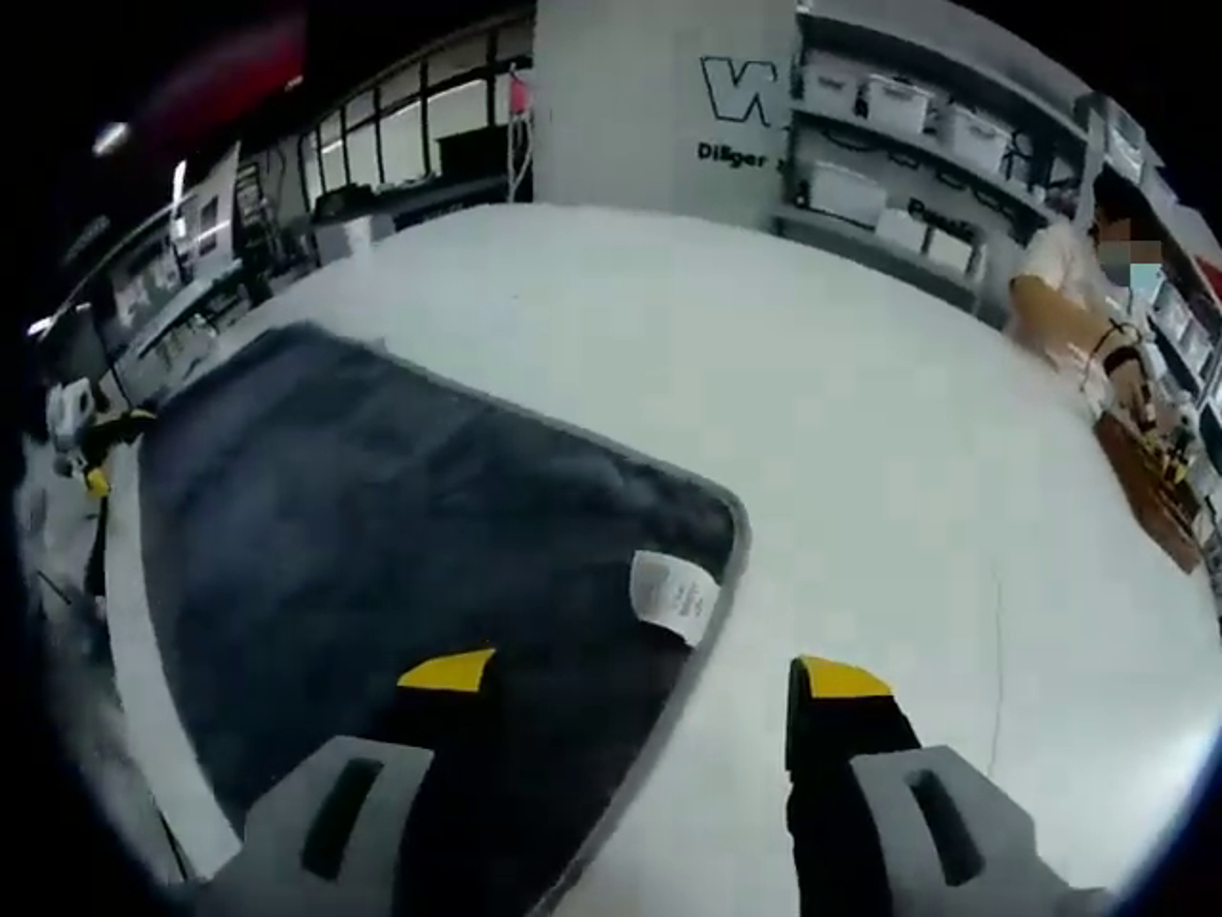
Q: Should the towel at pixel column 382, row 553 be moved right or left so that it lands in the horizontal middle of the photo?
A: right
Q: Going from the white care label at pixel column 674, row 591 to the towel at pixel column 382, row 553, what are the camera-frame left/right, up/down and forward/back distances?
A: left 14.7 cm / up 0.7 cm / forward 1.9 cm
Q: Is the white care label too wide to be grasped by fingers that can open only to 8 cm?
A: no
